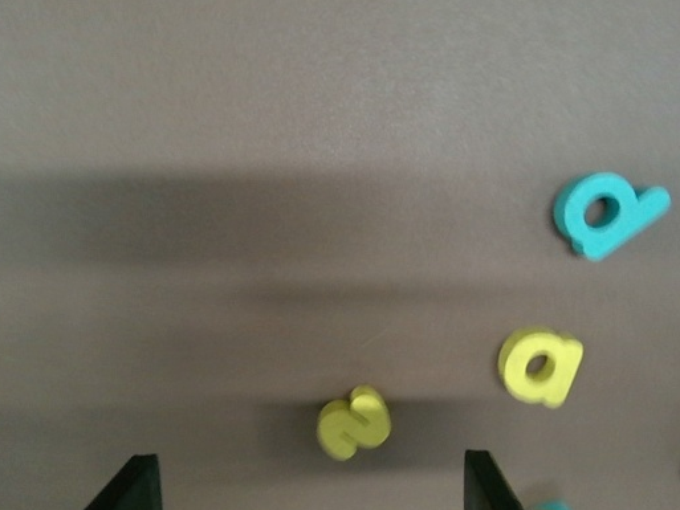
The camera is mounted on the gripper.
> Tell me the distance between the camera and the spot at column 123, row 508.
0.124 metres
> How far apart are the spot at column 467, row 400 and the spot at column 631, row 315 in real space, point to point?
0.066 metres
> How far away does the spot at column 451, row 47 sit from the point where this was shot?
0.160 metres
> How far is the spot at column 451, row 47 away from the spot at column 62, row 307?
0.156 metres
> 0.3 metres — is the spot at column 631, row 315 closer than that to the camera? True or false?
true
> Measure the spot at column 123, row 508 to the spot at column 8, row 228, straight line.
0.104 metres
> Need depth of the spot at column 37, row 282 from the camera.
0.177 metres
